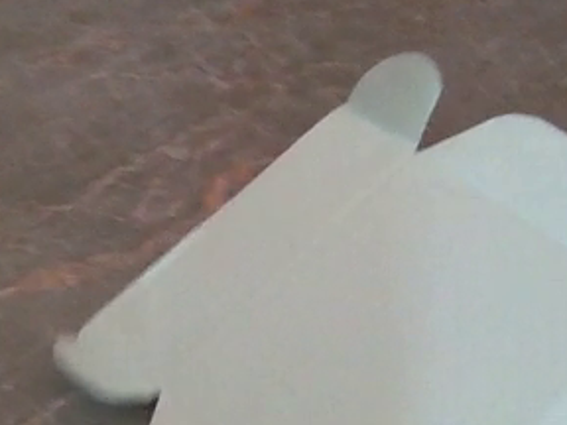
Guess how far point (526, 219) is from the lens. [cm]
The depth is 33.6 cm.
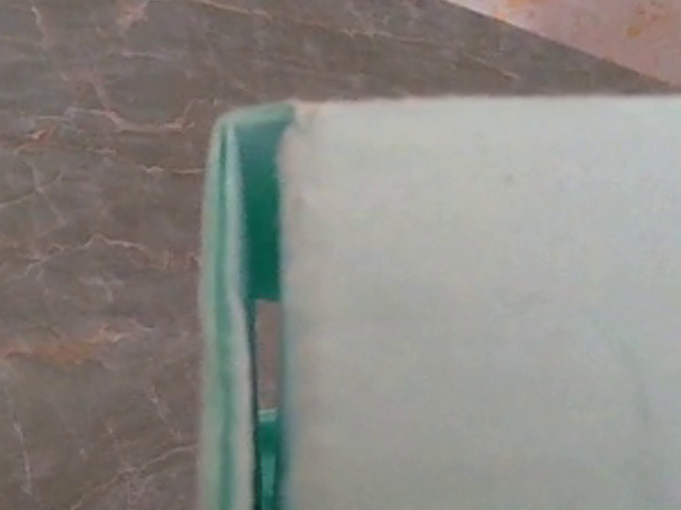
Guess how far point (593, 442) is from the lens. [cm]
The depth is 6.2 cm.
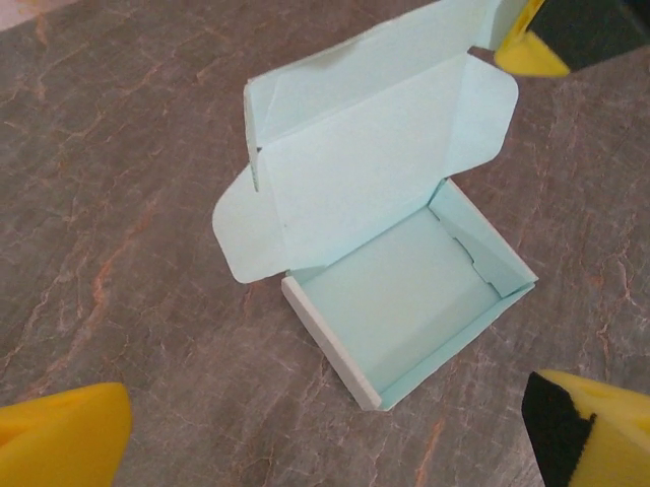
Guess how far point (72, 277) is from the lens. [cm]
The depth is 29.0 cm.
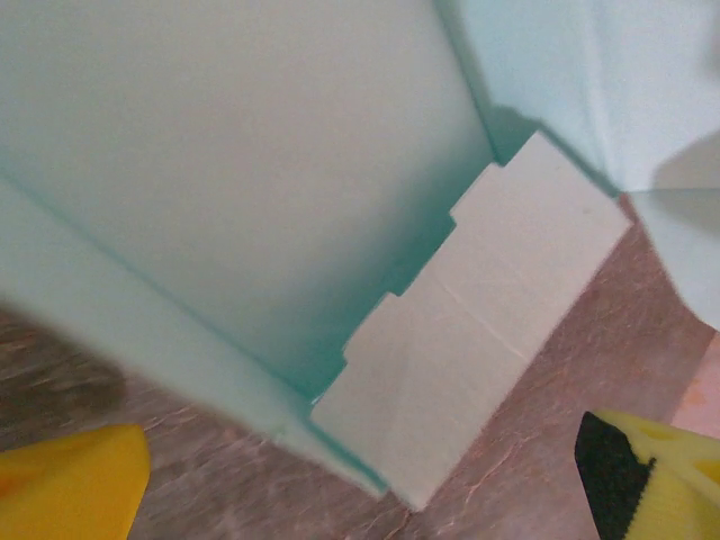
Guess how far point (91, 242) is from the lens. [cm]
The depth is 8.8 cm.
